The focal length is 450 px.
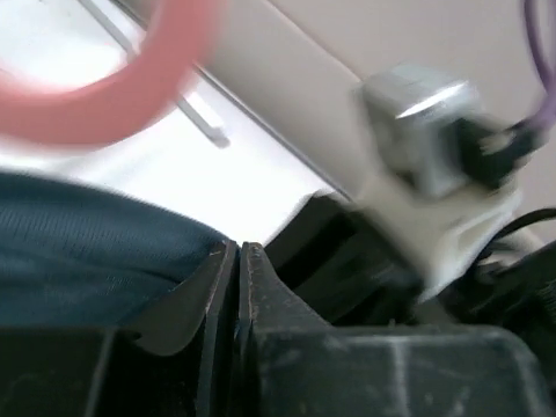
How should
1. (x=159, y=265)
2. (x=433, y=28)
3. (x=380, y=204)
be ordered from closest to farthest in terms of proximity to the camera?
(x=159, y=265), (x=380, y=204), (x=433, y=28)

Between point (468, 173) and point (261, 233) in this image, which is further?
point (261, 233)

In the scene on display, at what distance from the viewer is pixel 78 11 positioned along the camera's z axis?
700mm

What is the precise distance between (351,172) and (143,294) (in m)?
0.687

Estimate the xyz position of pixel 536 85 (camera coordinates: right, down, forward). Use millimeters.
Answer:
(342, -163, 608)

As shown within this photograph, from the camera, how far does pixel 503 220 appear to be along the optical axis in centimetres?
16.9

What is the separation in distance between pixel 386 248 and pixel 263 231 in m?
0.470

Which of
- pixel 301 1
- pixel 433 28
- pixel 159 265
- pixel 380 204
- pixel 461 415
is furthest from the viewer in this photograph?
pixel 301 1

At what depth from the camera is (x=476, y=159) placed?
156mm

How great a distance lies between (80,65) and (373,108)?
0.590m

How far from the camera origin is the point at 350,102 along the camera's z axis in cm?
73.5

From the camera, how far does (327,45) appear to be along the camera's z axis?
0.703 metres

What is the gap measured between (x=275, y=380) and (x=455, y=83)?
15.3cm

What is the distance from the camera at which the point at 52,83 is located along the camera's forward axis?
59.1 cm

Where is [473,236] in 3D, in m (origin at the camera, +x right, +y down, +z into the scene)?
(0.070, 0.010, 0.167)

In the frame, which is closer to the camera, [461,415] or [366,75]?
[461,415]

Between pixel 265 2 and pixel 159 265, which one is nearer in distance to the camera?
pixel 159 265

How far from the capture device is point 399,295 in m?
0.157

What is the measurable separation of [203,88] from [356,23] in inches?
10.43

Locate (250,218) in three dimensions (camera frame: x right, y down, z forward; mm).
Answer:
(-39, 14, 637)

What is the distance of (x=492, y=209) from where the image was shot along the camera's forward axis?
6.48 inches

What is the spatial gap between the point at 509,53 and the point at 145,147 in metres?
0.500

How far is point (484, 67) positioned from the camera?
624mm
